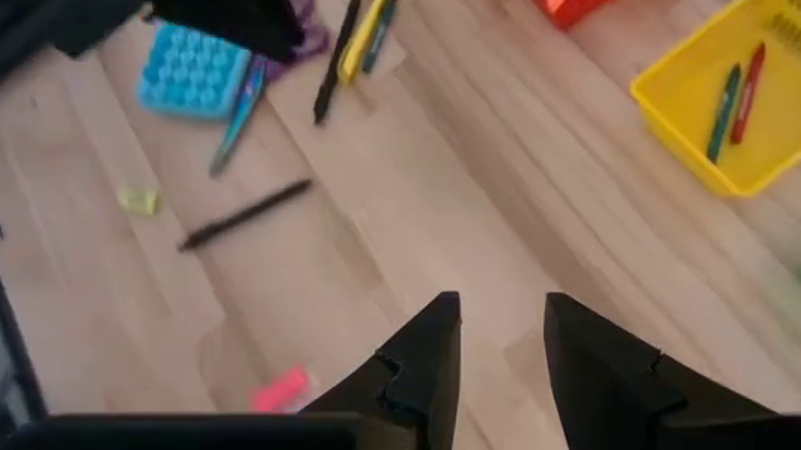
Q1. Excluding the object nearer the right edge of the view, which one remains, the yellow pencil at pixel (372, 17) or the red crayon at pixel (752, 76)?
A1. the yellow pencil

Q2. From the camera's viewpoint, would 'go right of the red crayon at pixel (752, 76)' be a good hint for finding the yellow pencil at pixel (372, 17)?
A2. no

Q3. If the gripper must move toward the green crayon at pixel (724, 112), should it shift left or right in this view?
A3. right

